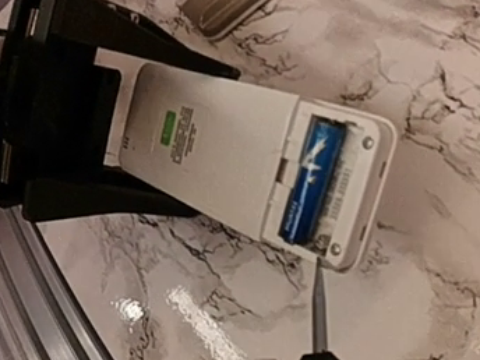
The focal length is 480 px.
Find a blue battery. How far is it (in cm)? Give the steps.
Pixel: (325, 134)
Edges: (291, 243), (331, 121)
Size in pixels = √((331 − 291)² + (243 − 121)²) = 128 px
Real size ≈ 4.4 cm
Depth = focal length × real size ÷ size in pixels = 480 × 4.4 ÷ 128 = 16.5 cm
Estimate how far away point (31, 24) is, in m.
0.174
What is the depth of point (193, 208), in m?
0.199
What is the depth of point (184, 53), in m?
0.181
